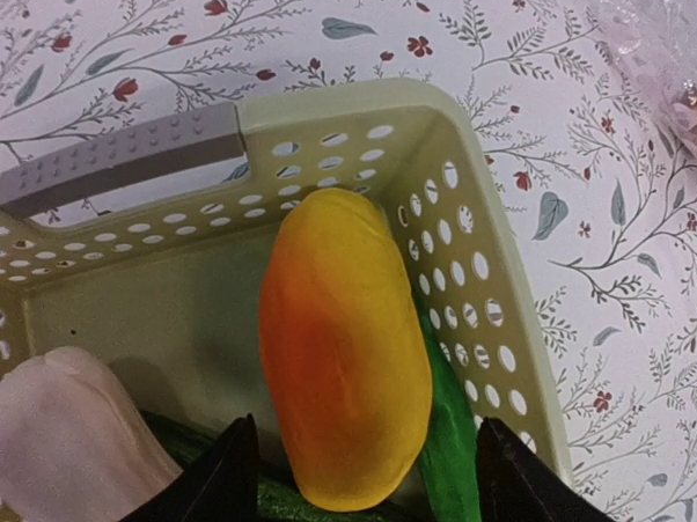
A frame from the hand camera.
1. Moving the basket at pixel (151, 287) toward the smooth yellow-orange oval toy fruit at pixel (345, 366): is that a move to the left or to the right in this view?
right
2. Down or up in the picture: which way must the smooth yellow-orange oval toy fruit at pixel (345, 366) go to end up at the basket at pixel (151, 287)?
up
